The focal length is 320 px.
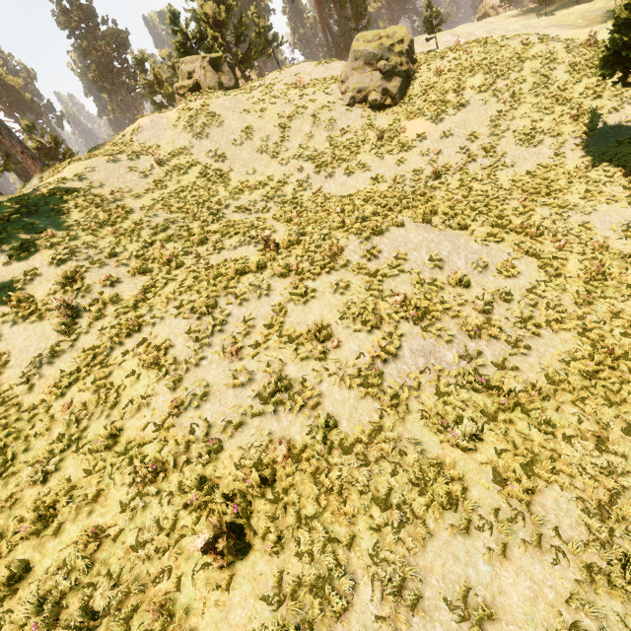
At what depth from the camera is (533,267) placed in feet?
35.0

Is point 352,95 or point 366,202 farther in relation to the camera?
point 352,95

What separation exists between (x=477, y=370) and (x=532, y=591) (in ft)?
13.9

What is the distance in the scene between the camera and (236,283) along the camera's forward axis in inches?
395

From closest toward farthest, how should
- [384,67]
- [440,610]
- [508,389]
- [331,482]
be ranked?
[440,610] < [331,482] < [508,389] < [384,67]

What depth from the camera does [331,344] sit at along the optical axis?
327 inches

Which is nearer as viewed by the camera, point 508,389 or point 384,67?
point 508,389

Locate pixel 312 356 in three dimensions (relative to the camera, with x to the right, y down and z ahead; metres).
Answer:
(-0.09, 1.05, 8.09)

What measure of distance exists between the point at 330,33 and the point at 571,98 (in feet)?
107

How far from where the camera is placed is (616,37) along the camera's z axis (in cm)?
1181

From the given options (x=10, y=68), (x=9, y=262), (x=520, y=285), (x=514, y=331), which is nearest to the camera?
(x=514, y=331)

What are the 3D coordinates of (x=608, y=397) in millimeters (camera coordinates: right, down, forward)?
(6591, 1850, 7090)

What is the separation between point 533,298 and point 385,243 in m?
4.87

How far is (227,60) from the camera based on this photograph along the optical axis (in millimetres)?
22484

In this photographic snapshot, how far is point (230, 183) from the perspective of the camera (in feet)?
54.9

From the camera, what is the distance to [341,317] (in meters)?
8.78

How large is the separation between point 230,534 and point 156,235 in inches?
468

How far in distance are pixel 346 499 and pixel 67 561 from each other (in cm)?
482

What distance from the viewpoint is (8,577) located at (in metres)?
5.13

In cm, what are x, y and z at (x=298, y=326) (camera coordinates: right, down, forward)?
(-49, 32, 888)

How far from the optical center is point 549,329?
351 inches

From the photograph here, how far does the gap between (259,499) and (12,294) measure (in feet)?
34.2

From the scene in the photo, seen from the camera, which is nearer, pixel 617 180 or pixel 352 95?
pixel 617 180
